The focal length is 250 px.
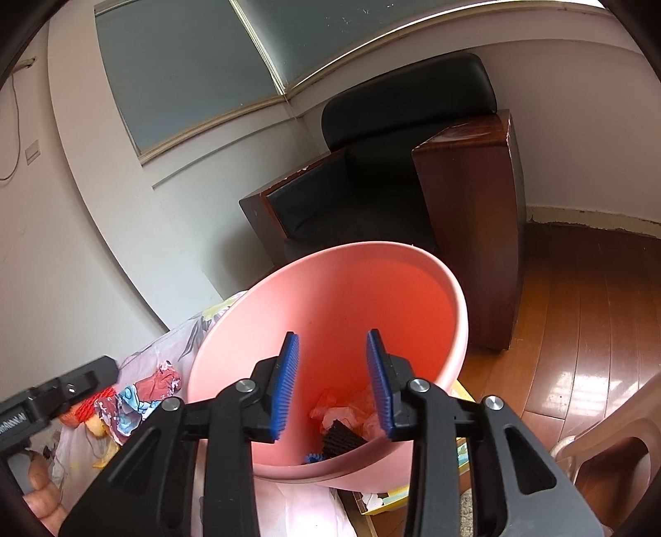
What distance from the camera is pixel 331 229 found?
788mm

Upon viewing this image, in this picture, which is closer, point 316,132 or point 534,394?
point 534,394

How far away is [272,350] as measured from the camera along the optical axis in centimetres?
27.0

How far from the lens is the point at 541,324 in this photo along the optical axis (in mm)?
544

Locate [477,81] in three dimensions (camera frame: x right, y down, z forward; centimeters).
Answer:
(48.9, -64.1, 56.6)

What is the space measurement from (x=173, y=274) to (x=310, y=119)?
1.203 metres

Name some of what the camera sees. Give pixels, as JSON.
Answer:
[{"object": "plastic chair", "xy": [623, 416]}, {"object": "black foam net", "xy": [341, 438]}]

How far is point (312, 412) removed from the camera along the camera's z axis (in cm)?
30.2

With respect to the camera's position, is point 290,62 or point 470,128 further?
point 290,62

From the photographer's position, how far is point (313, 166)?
93.6 cm

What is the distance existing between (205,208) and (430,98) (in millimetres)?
1132

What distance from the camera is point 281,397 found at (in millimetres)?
76

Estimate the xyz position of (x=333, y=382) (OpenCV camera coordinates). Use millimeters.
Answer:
(3, 150, 324)

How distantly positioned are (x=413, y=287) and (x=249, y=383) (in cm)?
17.0

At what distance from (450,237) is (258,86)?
1.437 meters

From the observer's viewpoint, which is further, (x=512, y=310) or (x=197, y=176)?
(x=197, y=176)

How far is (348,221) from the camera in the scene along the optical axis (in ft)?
2.568

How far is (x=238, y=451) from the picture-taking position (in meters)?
0.050
